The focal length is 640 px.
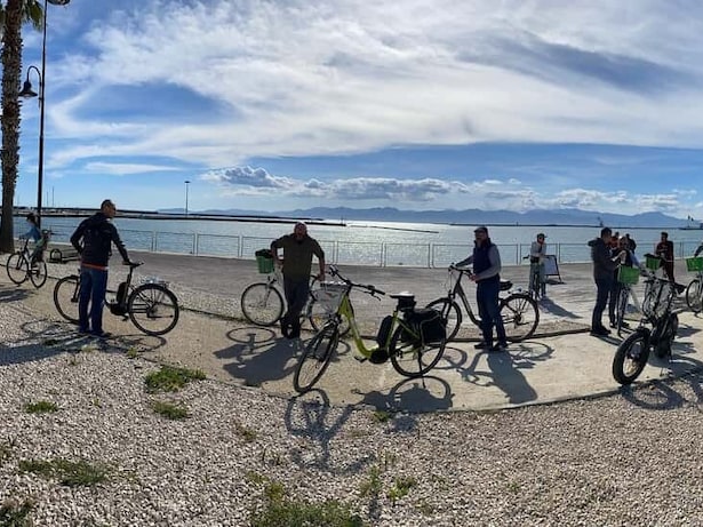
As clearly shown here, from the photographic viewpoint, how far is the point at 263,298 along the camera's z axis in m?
9.41

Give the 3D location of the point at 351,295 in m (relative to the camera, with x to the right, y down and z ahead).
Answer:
(0.01, 0.66, 13.33)

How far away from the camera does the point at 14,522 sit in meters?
3.52

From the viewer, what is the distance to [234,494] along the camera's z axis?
397 centimetres

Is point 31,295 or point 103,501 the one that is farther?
point 31,295

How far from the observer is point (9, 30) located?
758 inches

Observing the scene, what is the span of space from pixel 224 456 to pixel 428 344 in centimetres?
283

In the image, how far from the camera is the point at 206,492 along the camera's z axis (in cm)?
399

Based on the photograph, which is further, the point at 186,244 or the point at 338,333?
the point at 186,244

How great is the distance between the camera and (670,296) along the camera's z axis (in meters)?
8.64

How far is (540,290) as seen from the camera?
1347 centimetres

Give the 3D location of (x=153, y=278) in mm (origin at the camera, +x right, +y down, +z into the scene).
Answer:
(-2607, 198, 8706)

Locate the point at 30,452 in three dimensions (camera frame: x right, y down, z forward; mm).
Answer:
(-2124, 1253, 4412)

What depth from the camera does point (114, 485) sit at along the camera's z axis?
403 cm

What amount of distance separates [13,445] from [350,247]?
5551 cm

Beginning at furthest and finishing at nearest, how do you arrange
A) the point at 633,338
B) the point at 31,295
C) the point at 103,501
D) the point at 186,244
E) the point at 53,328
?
1. the point at 186,244
2. the point at 31,295
3. the point at 53,328
4. the point at 633,338
5. the point at 103,501

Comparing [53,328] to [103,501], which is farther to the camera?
[53,328]

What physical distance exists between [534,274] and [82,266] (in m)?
8.69

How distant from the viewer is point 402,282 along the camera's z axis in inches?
663

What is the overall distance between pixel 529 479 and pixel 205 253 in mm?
22649

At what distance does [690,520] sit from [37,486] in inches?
151

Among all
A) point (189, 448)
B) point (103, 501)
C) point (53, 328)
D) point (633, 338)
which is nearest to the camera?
point (103, 501)

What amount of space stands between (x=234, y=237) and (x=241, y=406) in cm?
2151
